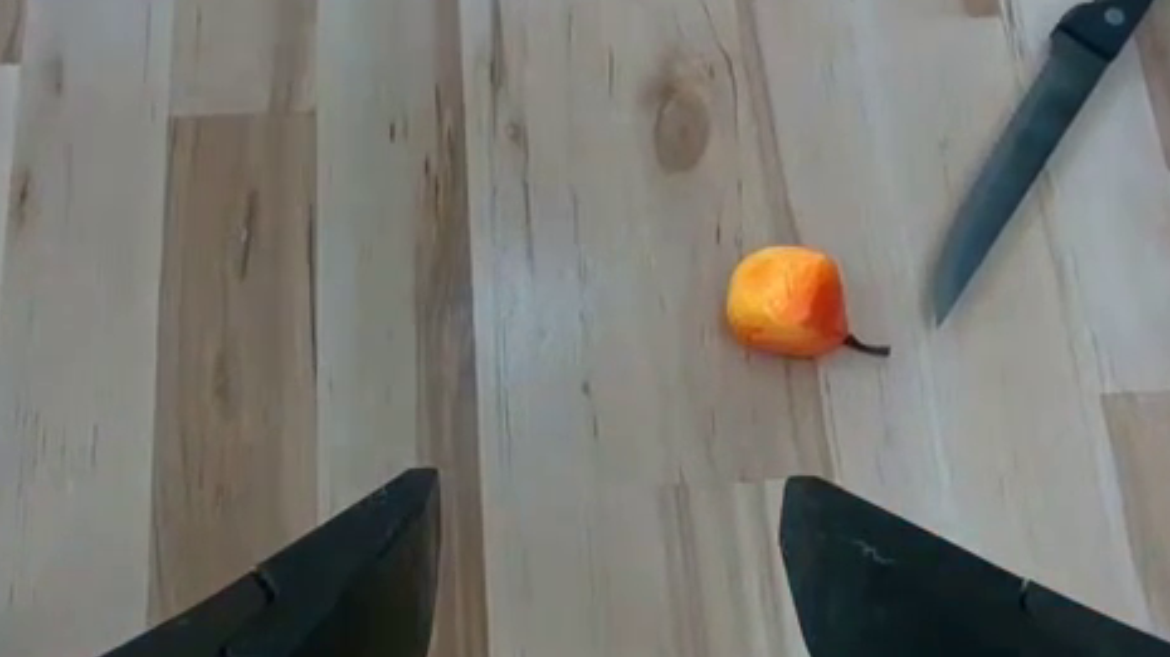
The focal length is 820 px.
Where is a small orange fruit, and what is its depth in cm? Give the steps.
Location: (783, 295)
Opposite edges: (807, 250), (807, 356)
Size in pixels = 356 − 250 = 106 px
Actual size ≈ 2.8 cm
Distance from the camera = focal length × actual size ÷ size in pixels = 820 × 2.8 ÷ 106 = 21.7 cm
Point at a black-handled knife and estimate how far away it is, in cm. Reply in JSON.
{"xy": [1093, 33], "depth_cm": 25.6}
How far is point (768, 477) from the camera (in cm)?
22.8
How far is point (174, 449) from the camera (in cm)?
22.1
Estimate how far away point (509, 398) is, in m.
0.229
